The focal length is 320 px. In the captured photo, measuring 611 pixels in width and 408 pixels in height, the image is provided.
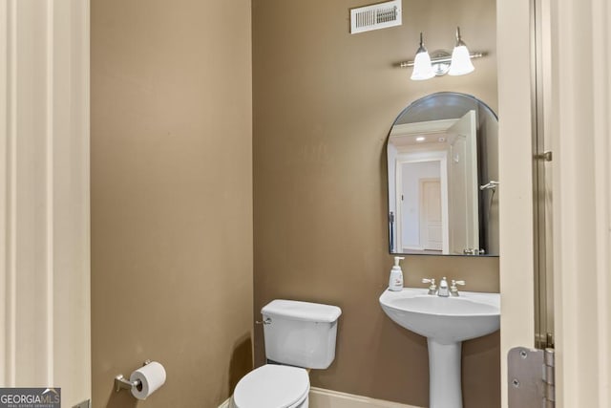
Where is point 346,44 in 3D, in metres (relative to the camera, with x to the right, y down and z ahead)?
(0.25, -0.97, 1.96)

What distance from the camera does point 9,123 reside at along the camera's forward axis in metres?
0.52

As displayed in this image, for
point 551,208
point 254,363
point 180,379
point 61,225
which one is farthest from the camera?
point 254,363

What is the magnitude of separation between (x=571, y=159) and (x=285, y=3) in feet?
7.09

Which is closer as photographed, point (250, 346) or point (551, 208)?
point (551, 208)

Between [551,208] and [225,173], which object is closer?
[551,208]

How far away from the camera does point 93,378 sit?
111 centimetres

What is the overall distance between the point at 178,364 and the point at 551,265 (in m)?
1.54

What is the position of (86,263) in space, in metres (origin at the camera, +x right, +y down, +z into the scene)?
(-0.41, 0.11, 0.61)

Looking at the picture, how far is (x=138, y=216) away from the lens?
1.31 metres

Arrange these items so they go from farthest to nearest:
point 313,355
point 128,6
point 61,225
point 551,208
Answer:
point 313,355, point 128,6, point 61,225, point 551,208

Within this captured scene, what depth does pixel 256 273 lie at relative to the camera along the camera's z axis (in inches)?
84.0

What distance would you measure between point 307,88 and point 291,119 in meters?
0.22

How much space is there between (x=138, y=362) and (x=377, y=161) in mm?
1525

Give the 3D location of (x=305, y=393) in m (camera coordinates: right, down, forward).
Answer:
(0.00, 0.86, 1.47)

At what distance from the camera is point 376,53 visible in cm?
190

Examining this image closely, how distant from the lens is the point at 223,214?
184 cm

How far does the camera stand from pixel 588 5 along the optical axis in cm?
37

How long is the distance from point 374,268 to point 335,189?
522 millimetres

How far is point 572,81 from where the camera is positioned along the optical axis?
38cm

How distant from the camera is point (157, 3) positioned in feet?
4.59

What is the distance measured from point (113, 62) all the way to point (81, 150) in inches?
31.6

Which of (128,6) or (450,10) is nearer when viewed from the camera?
(128,6)
